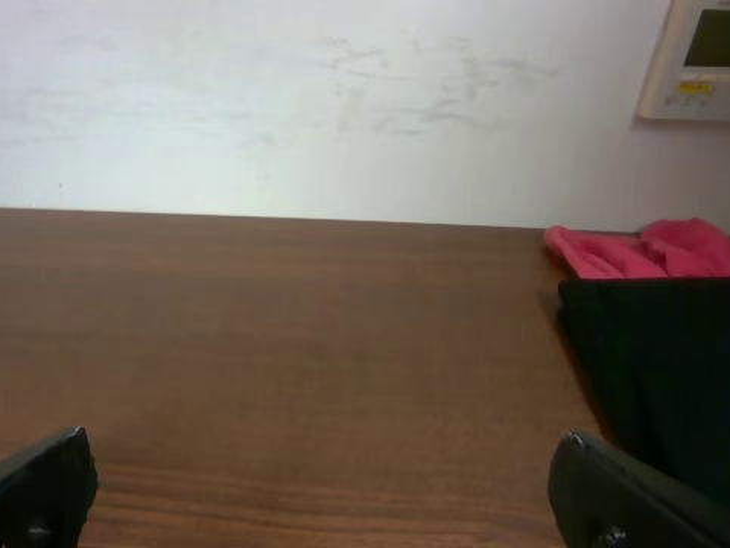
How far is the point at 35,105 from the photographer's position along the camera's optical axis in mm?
546

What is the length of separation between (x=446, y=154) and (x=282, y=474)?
0.42 m

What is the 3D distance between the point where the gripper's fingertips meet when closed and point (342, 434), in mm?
240

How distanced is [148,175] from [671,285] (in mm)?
570

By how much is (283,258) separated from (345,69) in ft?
0.72

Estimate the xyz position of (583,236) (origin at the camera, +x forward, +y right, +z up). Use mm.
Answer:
(575, 243, 42)

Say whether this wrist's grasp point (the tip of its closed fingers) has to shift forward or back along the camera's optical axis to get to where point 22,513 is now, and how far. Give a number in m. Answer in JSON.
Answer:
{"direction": "back", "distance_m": 0.025}

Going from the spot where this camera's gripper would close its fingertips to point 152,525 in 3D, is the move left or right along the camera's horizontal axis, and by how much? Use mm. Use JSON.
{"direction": "left", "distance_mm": 106}

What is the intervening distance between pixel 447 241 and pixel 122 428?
40.6 cm

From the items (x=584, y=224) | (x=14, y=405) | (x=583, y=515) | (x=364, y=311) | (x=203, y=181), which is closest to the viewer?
(x=583, y=515)

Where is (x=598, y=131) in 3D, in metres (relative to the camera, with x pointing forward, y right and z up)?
(0.587, 0.266, 0.163)

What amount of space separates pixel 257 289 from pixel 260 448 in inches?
7.52

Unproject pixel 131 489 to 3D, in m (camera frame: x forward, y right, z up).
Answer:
(0.275, -0.136, -0.125)

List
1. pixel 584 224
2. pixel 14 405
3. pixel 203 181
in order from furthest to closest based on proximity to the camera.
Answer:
pixel 584 224 → pixel 203 181 → pixel 14 405

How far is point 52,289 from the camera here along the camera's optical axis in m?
0.45

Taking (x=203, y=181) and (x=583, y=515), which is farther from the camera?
(x=203, y=181)

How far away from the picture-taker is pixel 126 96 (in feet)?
1.79

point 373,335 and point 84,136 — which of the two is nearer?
point 373,335

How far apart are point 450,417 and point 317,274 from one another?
8.48 inches

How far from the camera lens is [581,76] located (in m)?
0.56

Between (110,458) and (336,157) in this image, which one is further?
(336,157)

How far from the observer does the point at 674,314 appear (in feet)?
1.39

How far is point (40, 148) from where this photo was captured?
56.9cm

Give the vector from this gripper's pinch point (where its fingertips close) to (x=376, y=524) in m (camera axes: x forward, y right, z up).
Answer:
(0.177, 0.014, -0.103)

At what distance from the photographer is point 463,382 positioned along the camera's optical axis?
1.244 ft

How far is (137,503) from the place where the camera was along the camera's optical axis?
0.27 meters

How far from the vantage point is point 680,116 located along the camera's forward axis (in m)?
0.58
